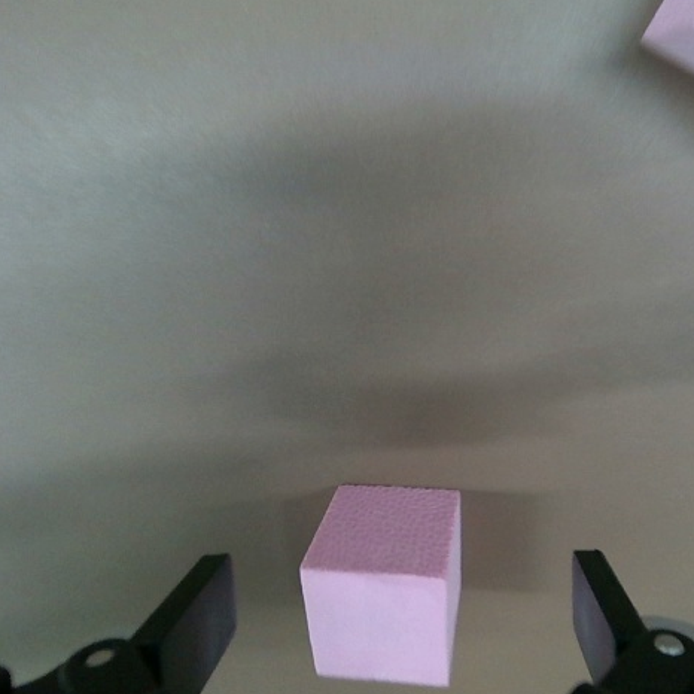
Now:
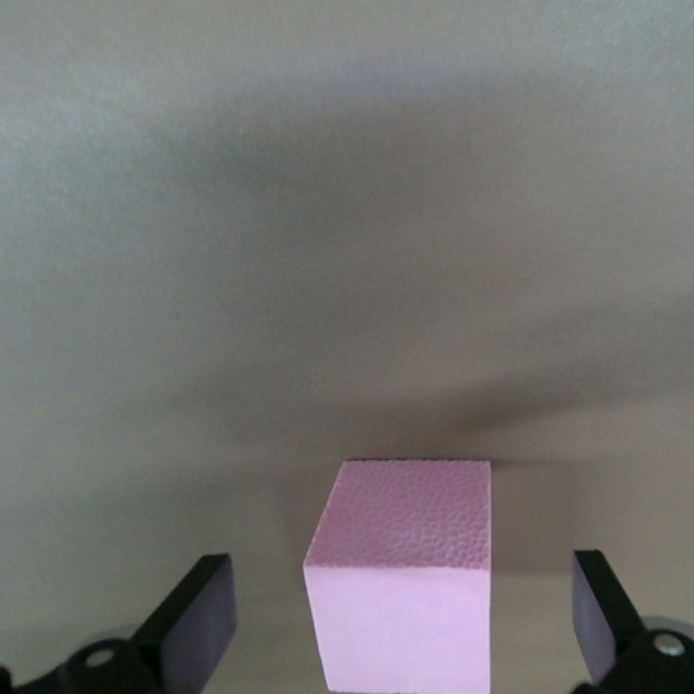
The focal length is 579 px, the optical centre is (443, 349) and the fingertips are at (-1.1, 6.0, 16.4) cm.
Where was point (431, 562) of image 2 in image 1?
[401, 571]
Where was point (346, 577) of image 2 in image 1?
[333, 579]
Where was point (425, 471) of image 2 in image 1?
[405, 497]
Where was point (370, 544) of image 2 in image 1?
[354, 554]
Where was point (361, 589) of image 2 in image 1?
[342, 588]
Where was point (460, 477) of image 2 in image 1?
[433, 503]
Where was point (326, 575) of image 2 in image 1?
[318, 578]
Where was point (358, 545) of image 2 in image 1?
[344, 554]
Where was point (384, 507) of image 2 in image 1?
[369, 524]
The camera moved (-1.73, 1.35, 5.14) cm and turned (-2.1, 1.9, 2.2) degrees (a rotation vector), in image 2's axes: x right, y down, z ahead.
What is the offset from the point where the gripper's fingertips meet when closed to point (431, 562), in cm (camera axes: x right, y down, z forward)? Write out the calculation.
Same point in image 1: (401, 571)
Lens distortion: small
With the camera's turn undone = (401, 571) rotated by (2.1, -1.9, -2.2) degrees = (390, 549)
Disparity in x = 390 - 431 = -41 px
Pixels from centre = 390 - 443 = -53 px
Depth = (focal length * move right - pixels from centre * move ahead) / disparity = (579 * (-1.73) - (-53) * 5.14) / (-41) = (-1001.67 - (-272.42)) / (-41) = -729.25 / (-41) = 17.8 cm
Right of the camera = (x - centre x) * depth / focal length = (431 - 443) * 17.8 / 579 = -0.4 cm
Down from the camera = (y - centre y) * depth / focal length = (562 - 349) * 17.8 / 579 = 6.5 cm
Offset = (right, down, depth) - fingertips = (-0.4, 6.5, 17.8) - (-1.1, 6.0, 16.4) = (0.7, 0.5, 1.4) cm
Is that point where the fingertips would close? maybe
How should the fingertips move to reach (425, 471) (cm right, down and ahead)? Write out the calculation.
Same point in image 1: (405, 497)
Lens distortion: small
With the camera's turn undone = (405, 497) rotated by (2.1, -1.9, -2.2) degrees = (391, 477)
Disparity in x = 391 - 425 = -34 px
Pixels from centre = 391 - 443 = -52 px
Depth = (focal length * move right - pixels from centre * move ahead) / disparity = (579 * (-1.73) - (-52) * 5.14) / (-34) = (-1001.67 - (-267.28)) / (-34) = -734.39 / (-34) = 21.6 cm
Right of the camera = (x - centre x) * depth / focal length = (425 - 443) * 21.6 / 579 = -0.7 cm
Down from the camera = (y - centre y) * depth / focal length = (471 - 349) * 21.6 / 579 = 4.6 cm
Offset = (right, down, depth) - fingertips = (-0.7, 4.6, 21.6) - (-1.1, 6.0, 16.4) = (0.4, -1.4, 5.2) cm
Is that point where the fingertips would close? no
